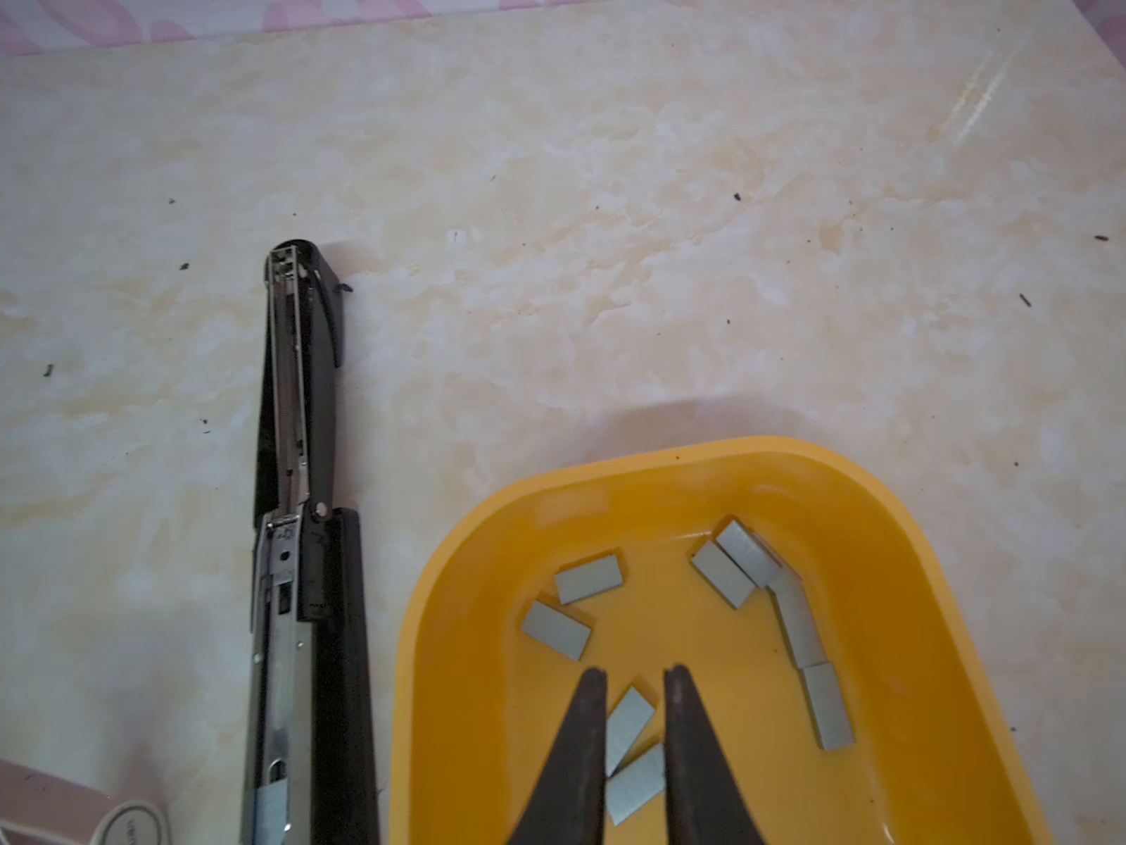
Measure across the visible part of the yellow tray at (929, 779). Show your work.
True span ≈ 16.7 cm
Edges: (400, 641), (970, 641)
Apparent span = 970 - 400 = 570 px
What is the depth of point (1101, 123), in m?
0.309
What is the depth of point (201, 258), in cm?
28.1
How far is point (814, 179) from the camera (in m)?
0.295
